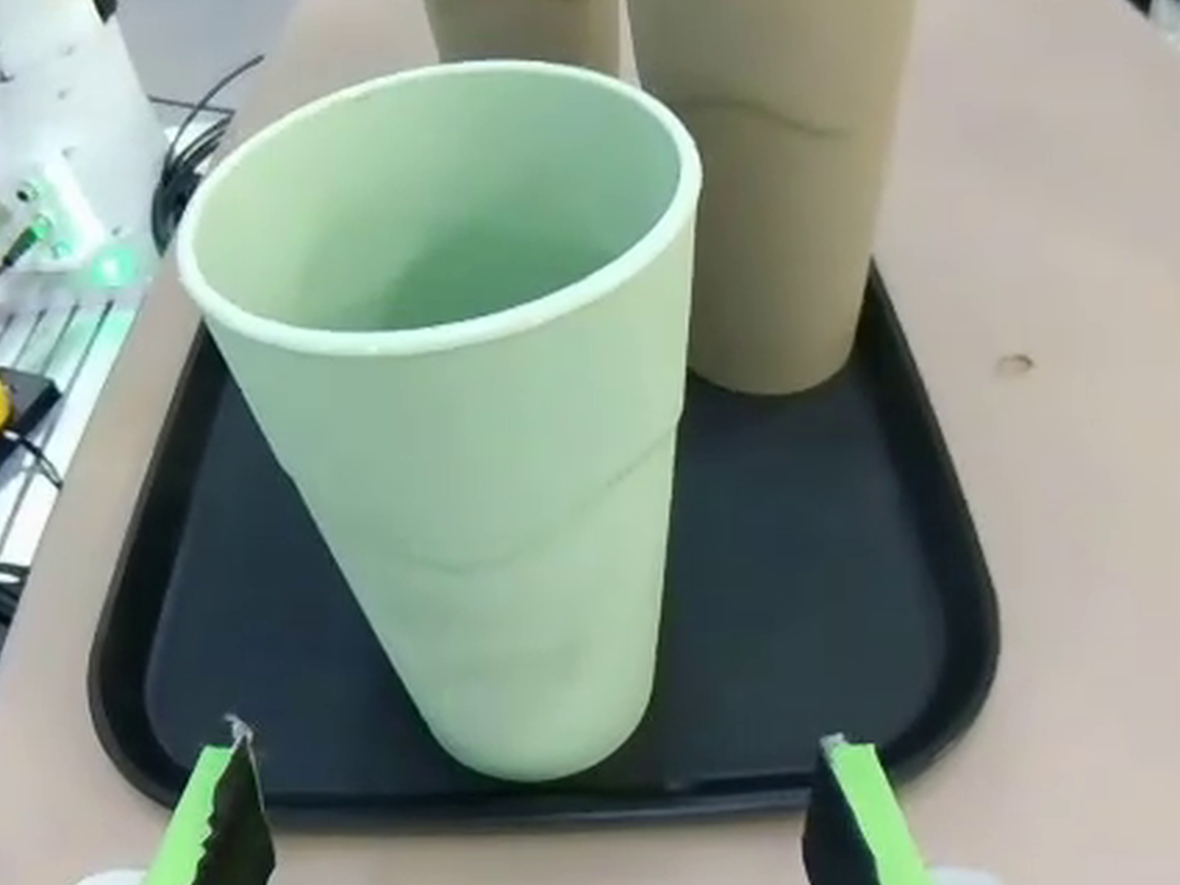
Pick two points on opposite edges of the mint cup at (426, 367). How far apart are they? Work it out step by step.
Real span ≈ 13.1 cm
Endpoints: (402, 678), (450, 66)
Span in the image = sqrt((450 - 402)^2 + (678 - 66)^2) = 614 px
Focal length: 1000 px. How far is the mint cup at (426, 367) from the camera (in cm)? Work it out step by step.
Depth = focal length * real span / span in the image = 1000 * 13.1 / 614 = 21.3 cm
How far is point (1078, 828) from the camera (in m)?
0.224
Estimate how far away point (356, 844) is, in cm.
25.1
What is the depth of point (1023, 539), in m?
0.286
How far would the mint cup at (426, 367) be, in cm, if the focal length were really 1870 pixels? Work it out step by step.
Depth = focal length * real span / span in the image = 1870 * 13.1 / 614 = 39.9 cm
